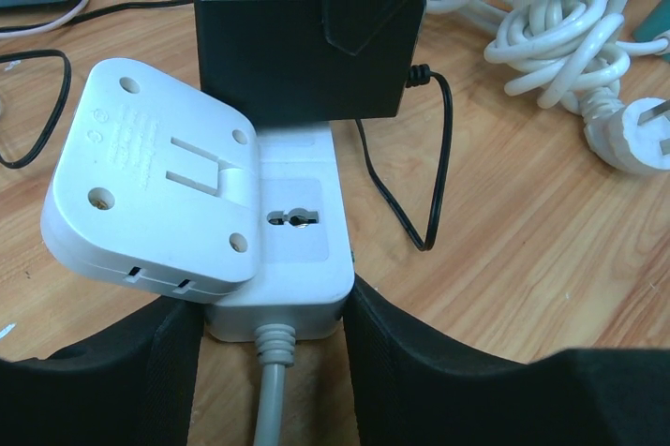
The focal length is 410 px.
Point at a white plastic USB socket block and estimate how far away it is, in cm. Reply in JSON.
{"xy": [149, 215], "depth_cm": 9.5}
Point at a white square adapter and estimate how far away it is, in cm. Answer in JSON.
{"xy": [194, 213], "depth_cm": 10.4}
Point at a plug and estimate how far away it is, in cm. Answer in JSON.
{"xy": [627, 130], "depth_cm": 17.9}
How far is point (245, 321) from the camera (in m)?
0.12
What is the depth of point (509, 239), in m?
0.18
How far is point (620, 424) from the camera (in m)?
0.03
